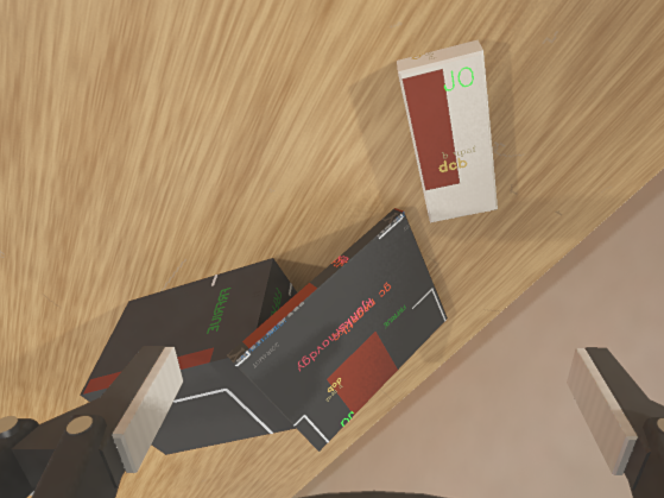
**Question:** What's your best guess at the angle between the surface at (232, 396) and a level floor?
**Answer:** approx. 0 degrees

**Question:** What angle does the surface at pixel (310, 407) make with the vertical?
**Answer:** approx. 49 degrees

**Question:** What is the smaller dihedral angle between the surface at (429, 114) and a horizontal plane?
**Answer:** approx. 0 degrees

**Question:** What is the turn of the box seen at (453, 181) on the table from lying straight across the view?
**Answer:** approx. 73 degrees

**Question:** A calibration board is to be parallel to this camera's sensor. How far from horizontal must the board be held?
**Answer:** approx. 41 degrees

